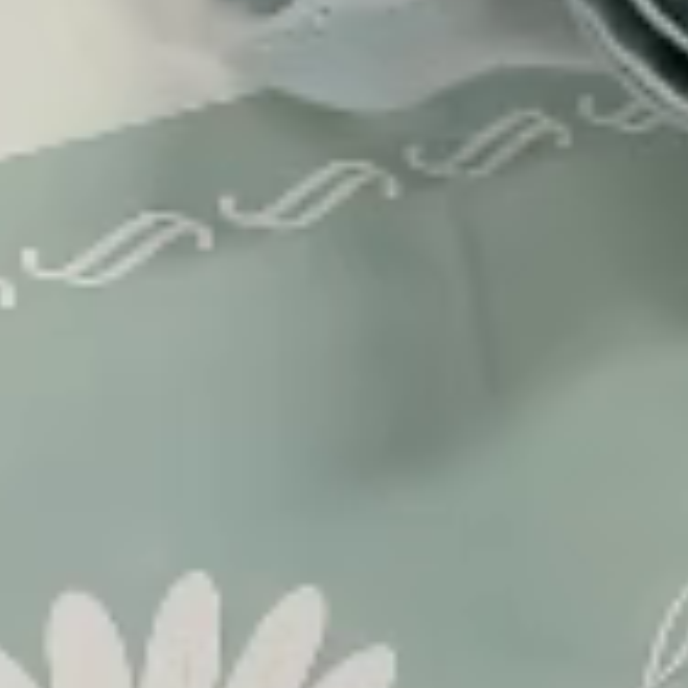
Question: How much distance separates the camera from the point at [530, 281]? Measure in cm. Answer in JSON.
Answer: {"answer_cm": 31.0}

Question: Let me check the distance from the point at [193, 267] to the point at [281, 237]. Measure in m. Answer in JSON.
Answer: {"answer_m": 0.016}

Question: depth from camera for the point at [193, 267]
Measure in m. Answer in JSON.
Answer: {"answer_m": 0.285}

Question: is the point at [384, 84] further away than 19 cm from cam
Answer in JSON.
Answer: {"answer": true}

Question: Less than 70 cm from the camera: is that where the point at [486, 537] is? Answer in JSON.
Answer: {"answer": true}

